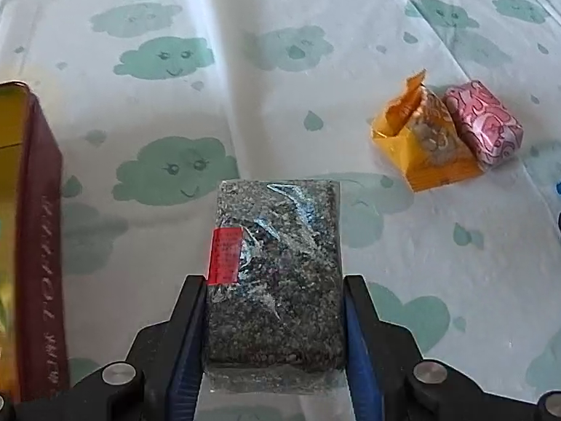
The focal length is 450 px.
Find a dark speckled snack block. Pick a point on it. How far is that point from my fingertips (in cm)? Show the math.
Where the fingertips would meet: at (275, 292), depth ~ 13.1 cm
Dark speckled snack block: at (272, 325), depth ~ 10.6 cm
Ahead = object depth - fingertip depth = 10.6 - 13.1 = -2.5 cm
Right of the fingertips ~ -0.1 cm
Down from the fingertips ~ 0.2 cm
Straight-line distance = sqrt(ahead**2 + right**2 + down**2) = sqrt((-2.5)**2 + (-0.1)**2 + 0.2**2) = 2.5 cm
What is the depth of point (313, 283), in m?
0.112
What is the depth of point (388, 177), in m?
0.240
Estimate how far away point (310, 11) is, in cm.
32.5
